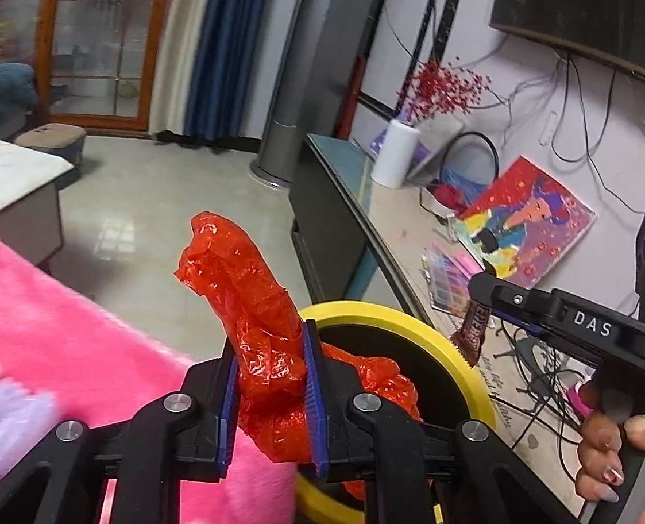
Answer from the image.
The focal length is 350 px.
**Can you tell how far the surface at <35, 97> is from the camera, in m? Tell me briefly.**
About 1.48 m from the camera.

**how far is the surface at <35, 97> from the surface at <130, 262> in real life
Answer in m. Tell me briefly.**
About 1.59 m, straight-line.

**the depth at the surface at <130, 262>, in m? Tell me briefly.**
Around 1.06 m.

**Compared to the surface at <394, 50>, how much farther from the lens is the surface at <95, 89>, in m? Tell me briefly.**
0.33 m farther.

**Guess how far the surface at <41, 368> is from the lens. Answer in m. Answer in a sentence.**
I'd say 0.18 m.

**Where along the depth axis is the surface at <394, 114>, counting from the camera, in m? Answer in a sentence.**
The surface at <394, 114> sits about 1.47 m away.

